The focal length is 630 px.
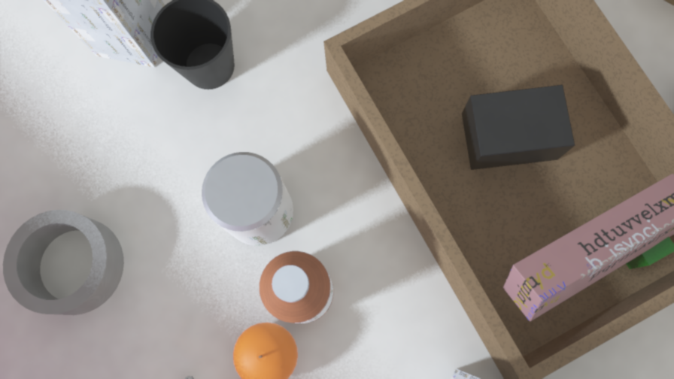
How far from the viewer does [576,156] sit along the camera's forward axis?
2.217ft

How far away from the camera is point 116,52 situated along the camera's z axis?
2.269ft

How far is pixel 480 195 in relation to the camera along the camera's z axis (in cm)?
67.0

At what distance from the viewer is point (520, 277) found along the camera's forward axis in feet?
1.798

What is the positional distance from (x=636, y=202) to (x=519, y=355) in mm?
179

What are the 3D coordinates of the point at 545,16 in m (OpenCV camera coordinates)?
(0.236, -0.195, 0.711)

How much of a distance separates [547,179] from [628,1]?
0.768 feet

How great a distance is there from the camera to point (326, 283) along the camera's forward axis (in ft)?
1.840

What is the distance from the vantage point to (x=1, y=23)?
731 millimetres

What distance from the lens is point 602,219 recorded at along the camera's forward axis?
1.886 feet

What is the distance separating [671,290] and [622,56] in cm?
23.0

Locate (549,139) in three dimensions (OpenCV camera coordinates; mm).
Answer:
(210, -49, 622)

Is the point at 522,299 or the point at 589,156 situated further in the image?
the point at 589,156

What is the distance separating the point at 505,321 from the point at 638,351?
0.444ft

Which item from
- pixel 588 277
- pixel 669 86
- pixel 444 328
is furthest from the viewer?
pixel 669 86

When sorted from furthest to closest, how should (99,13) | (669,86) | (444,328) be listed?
(669,86) → (444,328) → (99,13)

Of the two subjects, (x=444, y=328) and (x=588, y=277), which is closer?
(x=588, y=277)

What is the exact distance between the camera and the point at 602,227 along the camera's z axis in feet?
1.870

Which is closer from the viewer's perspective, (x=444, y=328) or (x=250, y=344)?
(x=250, y=344)

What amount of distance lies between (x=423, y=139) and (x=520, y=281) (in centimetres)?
20.0

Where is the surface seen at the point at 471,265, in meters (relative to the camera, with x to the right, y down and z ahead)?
(0.139, 0.078, 0.654)

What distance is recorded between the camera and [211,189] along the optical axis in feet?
1.866

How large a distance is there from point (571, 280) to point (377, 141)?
22.2cm
